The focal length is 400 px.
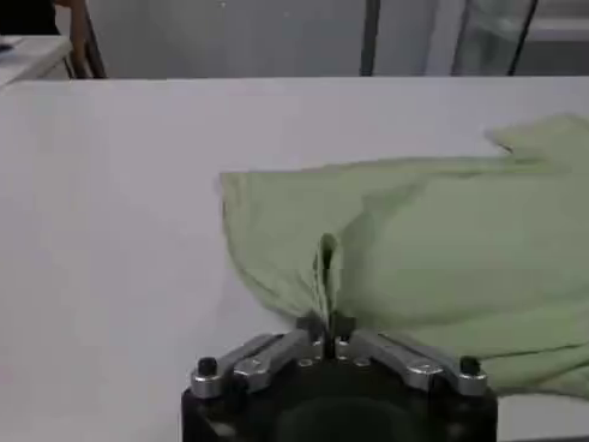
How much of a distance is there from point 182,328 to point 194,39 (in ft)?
5.808

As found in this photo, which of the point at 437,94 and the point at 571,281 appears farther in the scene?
the point at 437,94

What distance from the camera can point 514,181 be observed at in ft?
1.386

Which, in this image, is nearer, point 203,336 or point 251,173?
point 203,336

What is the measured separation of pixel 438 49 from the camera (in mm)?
1740

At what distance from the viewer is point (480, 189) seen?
0.411m

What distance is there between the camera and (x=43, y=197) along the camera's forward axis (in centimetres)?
40.5

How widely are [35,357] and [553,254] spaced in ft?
1.350

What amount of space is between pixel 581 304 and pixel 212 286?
0.939 ft

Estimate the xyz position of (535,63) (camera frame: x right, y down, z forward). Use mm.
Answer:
(1004, -656, 1623)

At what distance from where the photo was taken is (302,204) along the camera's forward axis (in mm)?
390

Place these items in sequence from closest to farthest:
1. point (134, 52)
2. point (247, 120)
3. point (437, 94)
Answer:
point (247, 120) → point (437, 94) → point (134, 52)

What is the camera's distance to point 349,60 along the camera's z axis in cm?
186.3

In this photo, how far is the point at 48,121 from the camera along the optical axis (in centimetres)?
54.1

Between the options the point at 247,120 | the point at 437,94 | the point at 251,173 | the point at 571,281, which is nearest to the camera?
the point at 571,281

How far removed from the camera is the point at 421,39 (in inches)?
71.49

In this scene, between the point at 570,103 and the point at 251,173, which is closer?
the point at 251,173

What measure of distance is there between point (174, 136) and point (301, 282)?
0.306 meters

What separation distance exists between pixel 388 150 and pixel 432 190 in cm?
9.9

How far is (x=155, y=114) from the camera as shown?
0.558 meters

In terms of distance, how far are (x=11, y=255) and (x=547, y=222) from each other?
1.601 feet

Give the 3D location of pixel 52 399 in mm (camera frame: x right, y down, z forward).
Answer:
(-149, 110, 244)

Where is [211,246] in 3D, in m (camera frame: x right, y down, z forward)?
(-0.073, 0.023, 0.352)
